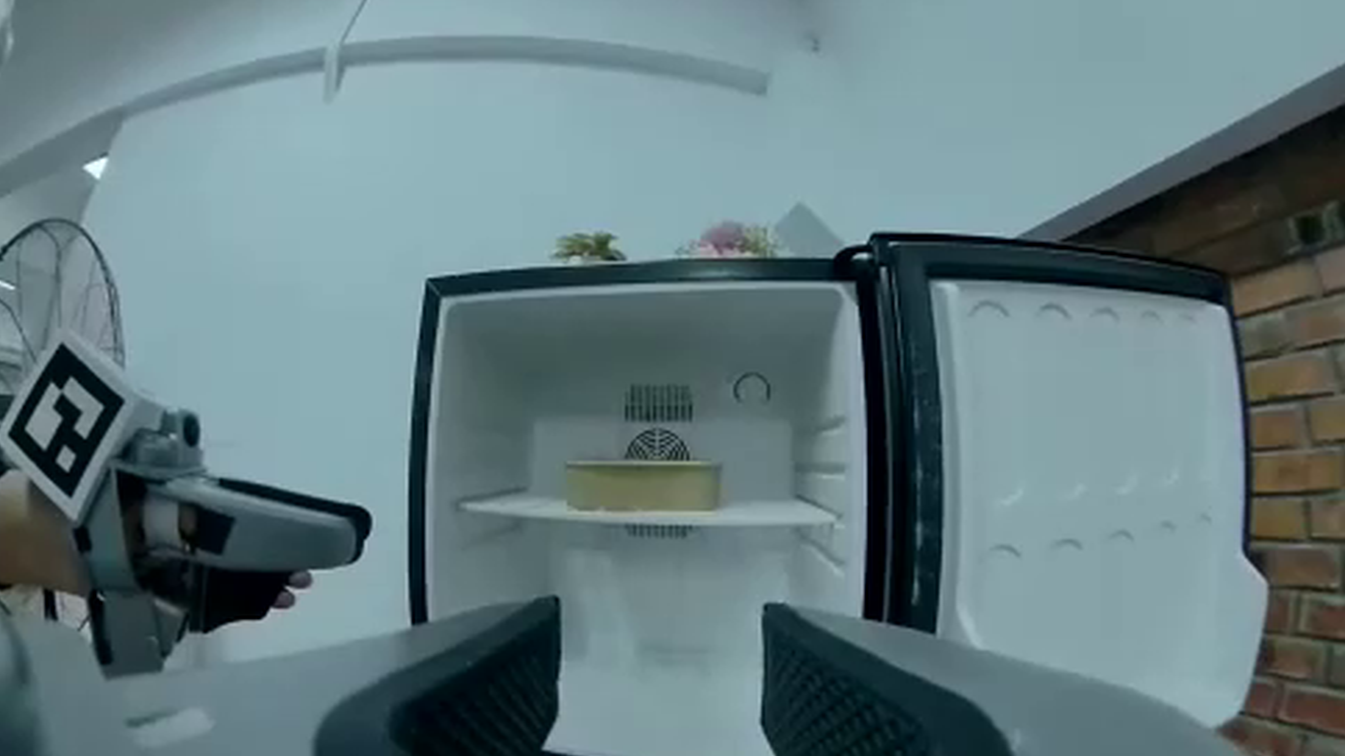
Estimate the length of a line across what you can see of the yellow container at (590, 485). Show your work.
True size ≈ 14.7 cm
Opposite edges: (568, 486), (721, 486)
Size in pixels = 721 − 568 = 153 px
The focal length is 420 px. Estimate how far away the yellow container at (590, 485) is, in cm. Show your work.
Distance from the camera = focal length × true size ÷ size in pixels = 420 × 14.7 ÷ 153 = 40.4 cm
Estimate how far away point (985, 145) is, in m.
0.553
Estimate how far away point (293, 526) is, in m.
0.150
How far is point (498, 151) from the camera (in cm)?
86.7
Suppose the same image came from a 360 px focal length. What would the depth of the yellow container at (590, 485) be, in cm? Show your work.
Distance from the camera = focal length × true size ÷ size in pixels = 360 × 14.7 ÷ 153 = 34.6 cm
